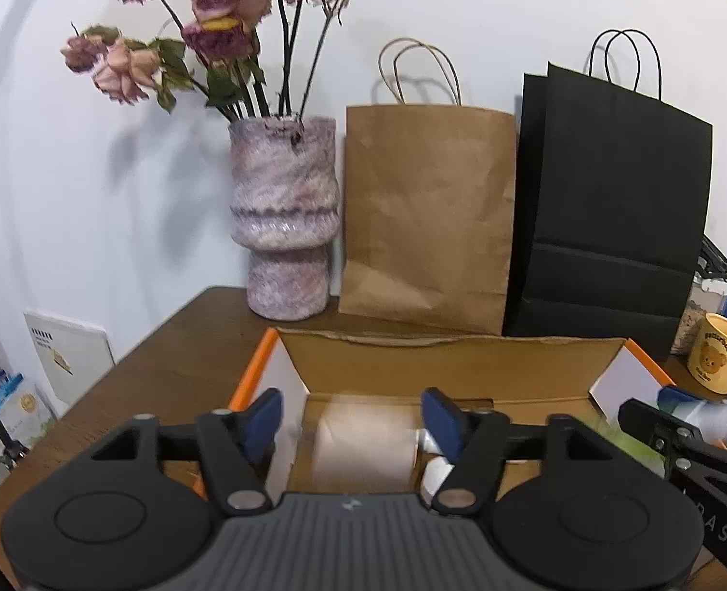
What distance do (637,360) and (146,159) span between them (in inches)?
28.47

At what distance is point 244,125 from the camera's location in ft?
1.10

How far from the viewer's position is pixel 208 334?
40.2cm

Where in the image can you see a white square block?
(363, 448)

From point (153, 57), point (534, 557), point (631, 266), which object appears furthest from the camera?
point (631, 266)

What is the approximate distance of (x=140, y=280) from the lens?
0.59 m

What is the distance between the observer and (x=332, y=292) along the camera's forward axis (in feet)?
1.66

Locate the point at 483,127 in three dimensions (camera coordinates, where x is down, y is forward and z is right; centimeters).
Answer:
(-19.3, 36.5, 13.8)

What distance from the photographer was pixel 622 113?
0.929ft

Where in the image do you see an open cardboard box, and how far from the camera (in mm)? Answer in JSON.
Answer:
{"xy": [452, 356], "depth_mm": 287}

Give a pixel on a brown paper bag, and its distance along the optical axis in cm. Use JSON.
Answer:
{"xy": [428, 216], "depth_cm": 40.6}

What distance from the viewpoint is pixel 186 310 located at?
1.485ft

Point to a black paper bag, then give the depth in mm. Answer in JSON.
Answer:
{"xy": [611, 216], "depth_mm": 326}

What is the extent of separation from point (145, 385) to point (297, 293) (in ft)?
0.68

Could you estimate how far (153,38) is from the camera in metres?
0.40

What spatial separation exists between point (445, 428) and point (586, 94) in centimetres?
38.0

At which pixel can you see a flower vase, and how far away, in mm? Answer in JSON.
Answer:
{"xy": [285, 216], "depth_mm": 374}

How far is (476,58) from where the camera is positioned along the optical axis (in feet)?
1.24

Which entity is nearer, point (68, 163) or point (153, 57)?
point (153, 57)

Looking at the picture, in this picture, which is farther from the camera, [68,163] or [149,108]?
[68,163]

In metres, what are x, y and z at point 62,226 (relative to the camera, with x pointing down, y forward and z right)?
(-0.159, 0.577, -0.662)

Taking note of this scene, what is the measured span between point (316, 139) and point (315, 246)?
0.13 m

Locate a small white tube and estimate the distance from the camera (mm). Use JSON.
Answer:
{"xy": [435, 472], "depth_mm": 212}
